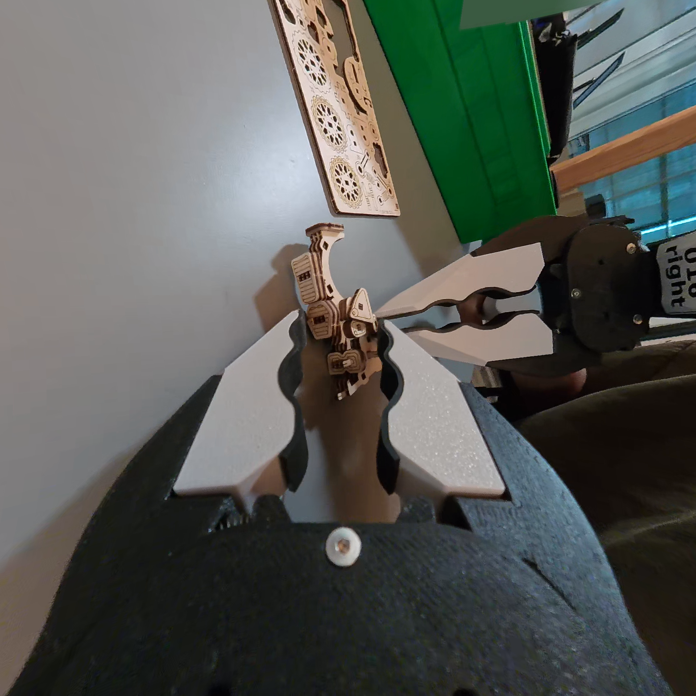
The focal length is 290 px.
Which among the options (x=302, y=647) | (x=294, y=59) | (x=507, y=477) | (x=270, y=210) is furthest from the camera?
(x=294, y=59)

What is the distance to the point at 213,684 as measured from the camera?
0.122 ft

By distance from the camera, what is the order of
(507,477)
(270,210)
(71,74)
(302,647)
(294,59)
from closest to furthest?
(302,647) < (507,477) < (71,74) < (270,210) < (294,59)

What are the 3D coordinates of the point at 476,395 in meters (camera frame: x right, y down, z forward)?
(0.039, 0.014, 0.088)

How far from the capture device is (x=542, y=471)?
67 millimetres

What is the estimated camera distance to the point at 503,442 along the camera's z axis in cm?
7.3

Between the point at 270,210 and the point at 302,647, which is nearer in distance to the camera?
the point at 302,647

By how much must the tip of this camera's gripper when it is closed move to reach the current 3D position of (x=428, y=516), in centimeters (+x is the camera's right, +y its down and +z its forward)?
(1.6, 4.8, -9.5)

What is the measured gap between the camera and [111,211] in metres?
0.097

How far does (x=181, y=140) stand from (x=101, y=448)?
0.387 ft

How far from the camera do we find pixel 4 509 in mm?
72

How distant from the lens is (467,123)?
0.936 feet

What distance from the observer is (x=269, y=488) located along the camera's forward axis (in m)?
0.068

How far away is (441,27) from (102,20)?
10.53 inches

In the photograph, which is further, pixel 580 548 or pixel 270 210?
pixel 270 210

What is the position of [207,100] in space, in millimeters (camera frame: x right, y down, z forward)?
(-62, -109, 128)

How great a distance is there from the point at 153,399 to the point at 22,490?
0.035 meters

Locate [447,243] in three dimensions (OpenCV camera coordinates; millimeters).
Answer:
(116, -123, 342)

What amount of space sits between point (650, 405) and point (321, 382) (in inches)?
11.66

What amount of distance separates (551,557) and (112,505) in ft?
0.280

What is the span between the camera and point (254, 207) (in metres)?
0.140

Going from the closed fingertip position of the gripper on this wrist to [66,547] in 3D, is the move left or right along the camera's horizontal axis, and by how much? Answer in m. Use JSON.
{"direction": "left", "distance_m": 0.076}

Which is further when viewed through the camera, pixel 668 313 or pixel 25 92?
pixel 668 313

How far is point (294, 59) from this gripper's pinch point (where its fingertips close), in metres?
0.159

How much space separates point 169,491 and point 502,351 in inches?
6.43

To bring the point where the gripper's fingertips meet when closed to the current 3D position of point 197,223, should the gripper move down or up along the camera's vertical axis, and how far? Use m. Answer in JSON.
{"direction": "up", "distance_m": 0.036}

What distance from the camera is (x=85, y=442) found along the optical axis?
8.5 centimetres
